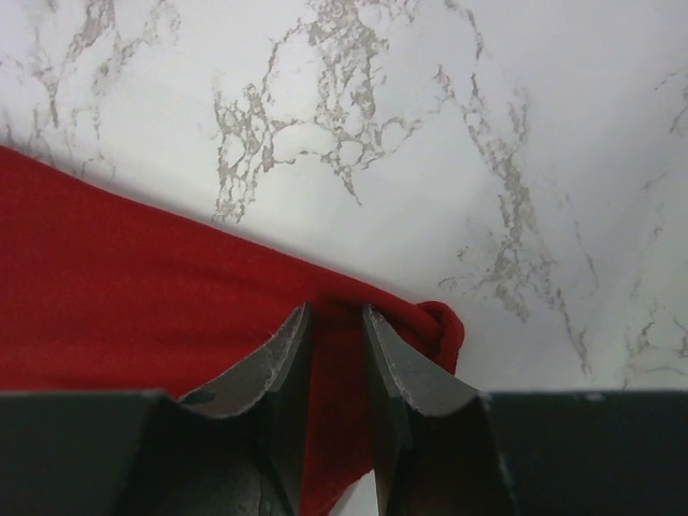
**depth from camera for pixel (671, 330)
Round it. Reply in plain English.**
Estimated at 14 cm.

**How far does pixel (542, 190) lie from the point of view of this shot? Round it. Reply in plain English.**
The camera is 15 cm from pixel (542, 190).

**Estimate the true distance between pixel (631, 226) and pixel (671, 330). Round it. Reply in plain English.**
4 cm or so.

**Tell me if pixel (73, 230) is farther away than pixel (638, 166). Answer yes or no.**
Yes

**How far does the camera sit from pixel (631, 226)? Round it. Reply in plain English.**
The depth is 14 cm.

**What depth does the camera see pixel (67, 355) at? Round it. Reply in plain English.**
Depth: 16 cm.

